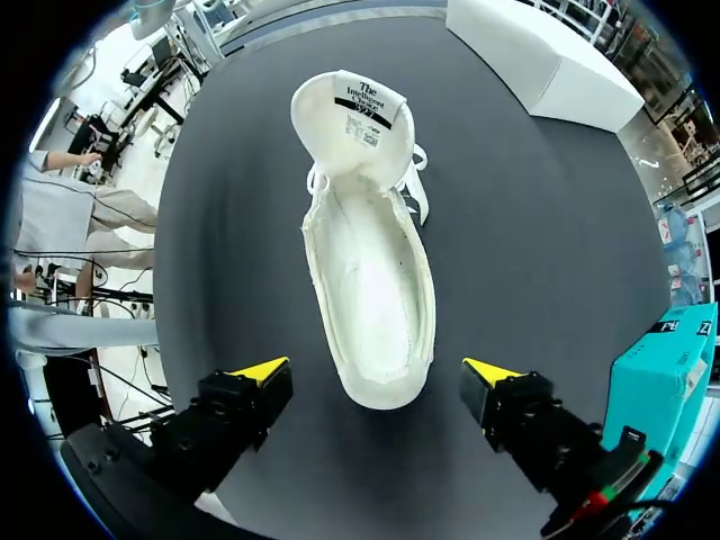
* **the spot at pixel x=444, y=306 range from camera (m):** 0.230
* **closest between the spot at pixel x=396, y=200 and the spot at pixel x=471, y=212:** spot at pixel x=396, y=200
* **more distant: the spot at pixel x=350, y=102 or the spot at pixel x=228, y=357:** spot at pixel x=228, y=357
* **the spot at pixel x=195, y=263 depth (m):** 0.261
